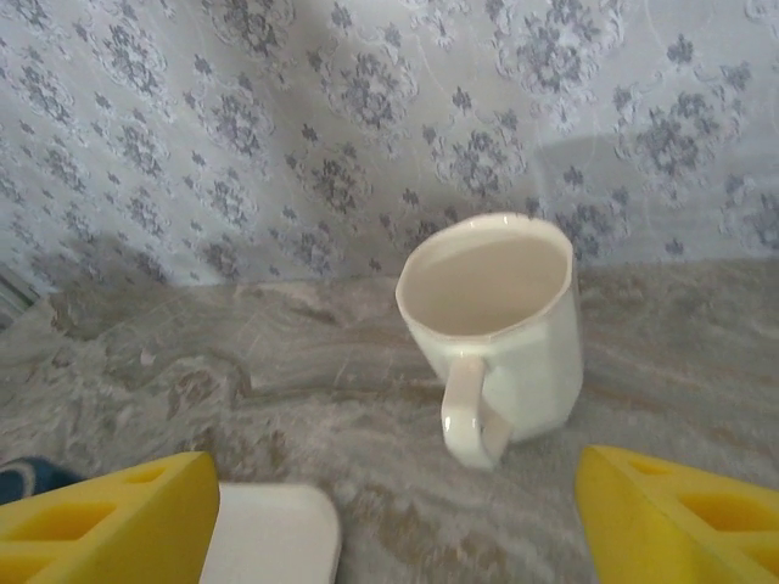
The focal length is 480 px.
Input: Suppose the white mug stays put and the gripper edges right from the camera's view. Does the gap between them shrink?
Output: yes
Input: To tap the white mug on the edge farthest from the gripper, which edge should the gripper aim for, right or left as seen by the camera?
Output: right
